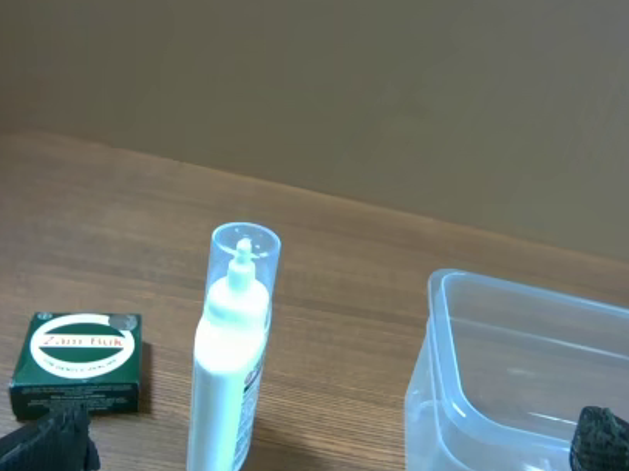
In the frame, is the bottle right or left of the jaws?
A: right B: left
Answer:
B: left
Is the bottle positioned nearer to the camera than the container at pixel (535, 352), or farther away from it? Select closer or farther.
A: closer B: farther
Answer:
A: closer
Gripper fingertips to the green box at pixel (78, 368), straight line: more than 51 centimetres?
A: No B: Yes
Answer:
A: No
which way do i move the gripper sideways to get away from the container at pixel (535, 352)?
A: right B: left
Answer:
B: left
